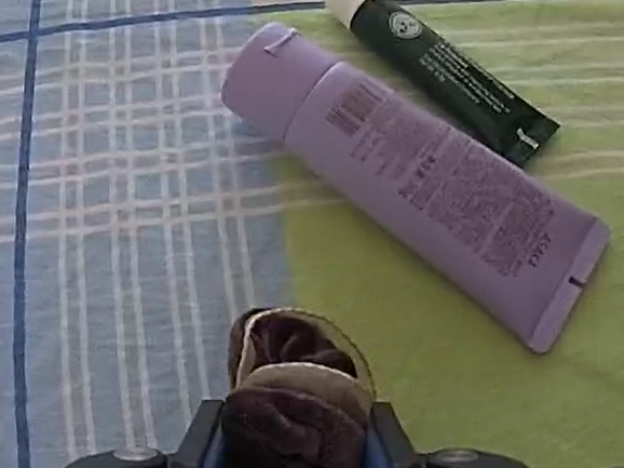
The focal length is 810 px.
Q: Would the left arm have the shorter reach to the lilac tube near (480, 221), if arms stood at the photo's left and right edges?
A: no
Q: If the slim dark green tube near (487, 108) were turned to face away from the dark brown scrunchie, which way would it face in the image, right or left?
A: right
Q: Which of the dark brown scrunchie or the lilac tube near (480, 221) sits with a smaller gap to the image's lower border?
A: the dark brown scrunchie
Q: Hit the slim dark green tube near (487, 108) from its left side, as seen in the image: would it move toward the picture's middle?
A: no
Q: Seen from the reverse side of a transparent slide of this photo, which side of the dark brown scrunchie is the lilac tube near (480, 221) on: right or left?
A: left
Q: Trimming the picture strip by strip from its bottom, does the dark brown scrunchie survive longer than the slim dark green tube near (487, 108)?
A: no
